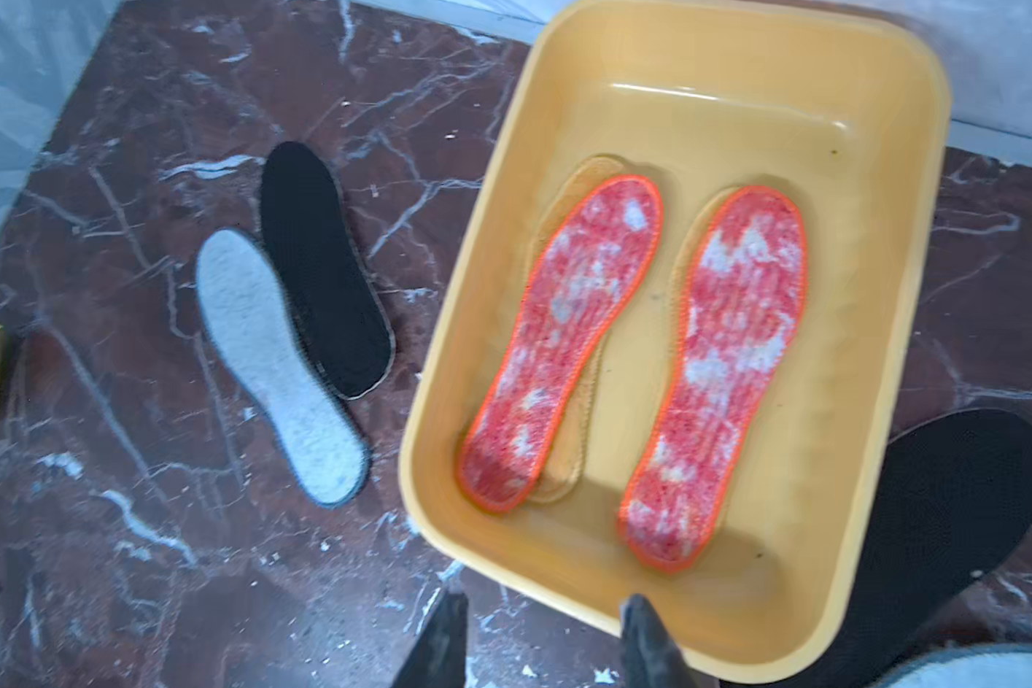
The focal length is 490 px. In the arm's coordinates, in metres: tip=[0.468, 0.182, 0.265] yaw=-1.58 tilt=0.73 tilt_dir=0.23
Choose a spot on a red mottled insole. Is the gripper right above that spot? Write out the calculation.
Red mottled insole: pixel (586, 273)
Spot straight below the gripper: (615, 507)
Offset right in the picture ≈ -0.015 m
Offset up in the picture ≈ 0.147 m
Picture right, in the arm's axes = (cos(yaw), sin(yaw)) = (cos(-1.58), sin(-1.58)) = (-0.009, -1.000)
Picture up, in the arm's axes = (-sin(yaw), cos(yaw)) = (1.000, -0.009)
Move = offset right × picture right + offset up × picture up = -0.015 × (-0.009, -1.000) + 0.147 × (1.000, -0.009) = (0.147, 0.014) m
New position = tip + move = (0.468, 0.182) + (0.147, 0.014) = (0.615, 0.196) m
Distance to move = √(0.147² + 0.014²) = 0.148 m
Lined up (within 0.02 m)? 0.148 ≥ 0.02, so no
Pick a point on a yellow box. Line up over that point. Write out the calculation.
Yellow box: pixel (800, 101)
Spot straight below the gripper: (615, 507)
Offset right in the picture ≈ 0.135 m
Offset up in the picture ≈ 0.255 m
Picture right, in the arm's axes = (cos(yaw), sin(yaw)) = (cos(-1.58), sin(-1.58)) = (-0.009, -1.000)
Picture up, in the arm's axes = (-sin(yaw), cos(yaw)) = (1.000, -0.009)
Move = offset right × picture right + offset up × picture up = 0.135 × (-0.009, -1.000) + 0.255 × (1.000, -0.009) = (0.254, -0.137) m
New position = tip + move = (0.468, 0.182) + (0.254, -0.137) = (0.722, 0.045) m
Distance to move = √(0.254² + (-0.137)²) = 0.289 m
Lined up to begin with (within 0.02 m)? 0.289 ≥ 0.02, so no
